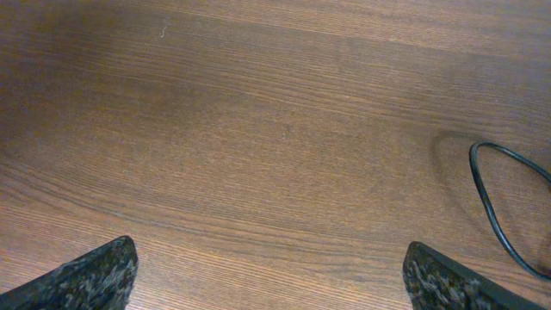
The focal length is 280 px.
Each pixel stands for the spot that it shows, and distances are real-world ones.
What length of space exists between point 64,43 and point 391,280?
1.597ft

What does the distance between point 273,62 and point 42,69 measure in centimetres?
30.0

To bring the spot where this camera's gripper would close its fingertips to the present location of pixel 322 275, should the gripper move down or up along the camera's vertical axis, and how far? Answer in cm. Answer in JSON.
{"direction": "down", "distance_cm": 8.1}

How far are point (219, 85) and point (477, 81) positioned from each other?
0.981 ft

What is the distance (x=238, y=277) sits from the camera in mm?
270

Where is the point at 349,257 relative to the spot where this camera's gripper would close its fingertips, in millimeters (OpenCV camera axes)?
(72, 65, 174)

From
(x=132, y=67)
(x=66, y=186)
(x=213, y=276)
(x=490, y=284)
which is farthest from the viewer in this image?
(x=132, y=67)

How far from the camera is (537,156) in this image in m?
0.288

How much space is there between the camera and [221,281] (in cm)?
27.0

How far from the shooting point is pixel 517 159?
288 millimetres

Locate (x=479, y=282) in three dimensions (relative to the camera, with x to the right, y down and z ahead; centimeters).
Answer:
(4.9, 3.0, 6.6)

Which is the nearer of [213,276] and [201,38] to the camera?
[213,276]

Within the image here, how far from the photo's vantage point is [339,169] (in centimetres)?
29.6

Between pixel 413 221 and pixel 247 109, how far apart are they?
0.212m

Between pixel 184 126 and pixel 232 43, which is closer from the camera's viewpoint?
pixel 184 126

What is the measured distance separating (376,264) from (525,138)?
21.1 cm

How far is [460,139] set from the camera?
298mm

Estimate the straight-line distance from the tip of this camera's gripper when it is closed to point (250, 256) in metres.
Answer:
0.193

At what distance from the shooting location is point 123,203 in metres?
0.299

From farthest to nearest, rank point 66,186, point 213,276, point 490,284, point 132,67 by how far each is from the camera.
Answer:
point 132,67
point 66,186
point 213,276
point 490,284

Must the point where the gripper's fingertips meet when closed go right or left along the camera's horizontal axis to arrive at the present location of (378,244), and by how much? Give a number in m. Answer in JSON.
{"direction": "right", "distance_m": 0.101}

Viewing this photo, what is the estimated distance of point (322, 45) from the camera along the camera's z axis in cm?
34.4

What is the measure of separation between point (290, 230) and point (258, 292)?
0.214ft

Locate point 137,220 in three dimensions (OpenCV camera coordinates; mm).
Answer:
(-146, 68, 293)

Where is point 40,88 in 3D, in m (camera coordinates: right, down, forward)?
(-0.298, -0.085, 0.350)

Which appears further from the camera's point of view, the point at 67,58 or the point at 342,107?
the point at 67,58

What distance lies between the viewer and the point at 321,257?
27.1 centimetres
